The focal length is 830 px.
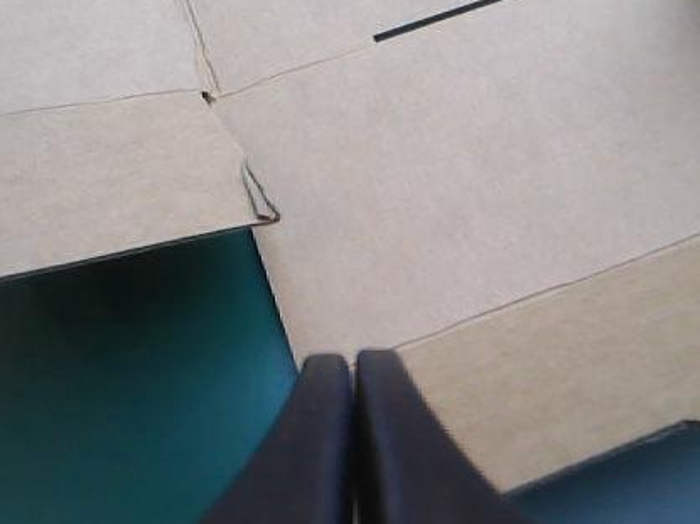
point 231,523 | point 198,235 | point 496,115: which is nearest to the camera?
point 231,523

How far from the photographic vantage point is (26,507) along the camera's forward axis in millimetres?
232

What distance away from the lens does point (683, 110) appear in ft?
0.866

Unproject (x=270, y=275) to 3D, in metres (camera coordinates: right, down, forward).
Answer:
(-0.024, 0.004, 0.251)

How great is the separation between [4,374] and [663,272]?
7.55 inches

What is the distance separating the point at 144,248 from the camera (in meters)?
0.194

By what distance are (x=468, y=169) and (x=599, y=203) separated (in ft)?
0.134

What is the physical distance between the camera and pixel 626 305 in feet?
0.775

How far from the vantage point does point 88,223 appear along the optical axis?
20.1cm

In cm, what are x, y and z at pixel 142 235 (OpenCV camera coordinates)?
(-4.9, -0.6, 19.7)

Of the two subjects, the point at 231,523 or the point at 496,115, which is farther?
the point at 496,115

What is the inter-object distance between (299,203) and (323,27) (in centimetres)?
6.7

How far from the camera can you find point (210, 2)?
0.288m

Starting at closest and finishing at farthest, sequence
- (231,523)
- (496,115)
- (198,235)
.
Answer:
(231,523), (198,235), (496,115)

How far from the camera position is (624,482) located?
0.228m

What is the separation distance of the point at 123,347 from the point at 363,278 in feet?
0.238

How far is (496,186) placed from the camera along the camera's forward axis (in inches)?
10.15

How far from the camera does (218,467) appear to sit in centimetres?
23.3

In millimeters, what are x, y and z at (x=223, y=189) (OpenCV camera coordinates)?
(-33, -19, 217)

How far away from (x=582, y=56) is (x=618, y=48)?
1.2 cm

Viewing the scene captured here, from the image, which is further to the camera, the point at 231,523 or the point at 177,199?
the point at 177,199

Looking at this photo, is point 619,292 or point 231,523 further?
point 619,292
